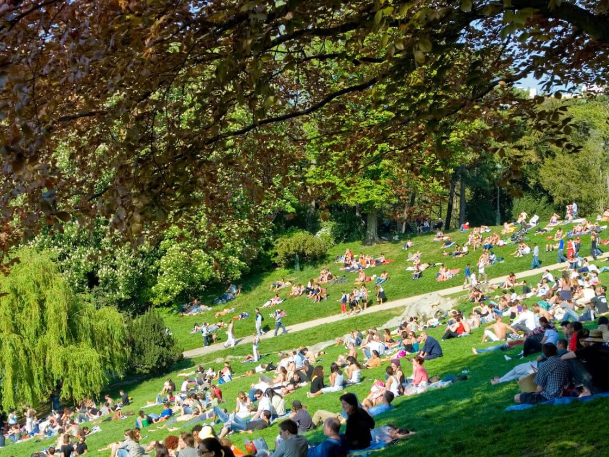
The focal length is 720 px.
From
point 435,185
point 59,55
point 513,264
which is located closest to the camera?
point 59,55

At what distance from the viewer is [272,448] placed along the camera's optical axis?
12.9 meters

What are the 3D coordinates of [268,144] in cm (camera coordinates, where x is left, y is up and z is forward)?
(51, 120, 1031)

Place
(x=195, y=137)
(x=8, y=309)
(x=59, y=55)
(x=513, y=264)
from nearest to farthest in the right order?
(x=59, y=55), (x=195, y=137), (x=8, y=309), (x=513, y=264)

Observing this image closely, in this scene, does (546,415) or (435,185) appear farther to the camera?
(435,185)

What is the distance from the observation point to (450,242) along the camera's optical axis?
132ft

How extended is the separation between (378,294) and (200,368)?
36.1ft

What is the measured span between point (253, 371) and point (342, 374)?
28.2ft

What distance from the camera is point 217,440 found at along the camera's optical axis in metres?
8.53

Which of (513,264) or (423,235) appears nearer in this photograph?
(513,264)

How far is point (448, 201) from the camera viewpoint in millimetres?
56363

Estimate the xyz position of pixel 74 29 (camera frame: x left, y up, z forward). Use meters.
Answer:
(2.21, 1.92, 6.94)

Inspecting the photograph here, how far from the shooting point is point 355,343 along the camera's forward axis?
24.6m

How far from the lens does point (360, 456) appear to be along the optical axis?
1028 centimetres

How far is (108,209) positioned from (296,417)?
783 cm

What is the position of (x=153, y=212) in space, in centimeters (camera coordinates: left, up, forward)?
(143, 15, 683)

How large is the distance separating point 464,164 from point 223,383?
29.9 meters

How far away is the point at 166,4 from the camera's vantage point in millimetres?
6725

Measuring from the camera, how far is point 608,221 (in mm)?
36009

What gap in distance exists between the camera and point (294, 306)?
37.3 metres

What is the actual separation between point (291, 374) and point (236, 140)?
435 inches

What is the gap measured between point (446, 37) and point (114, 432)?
1629 centimetres

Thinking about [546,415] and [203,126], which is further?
[546,415]
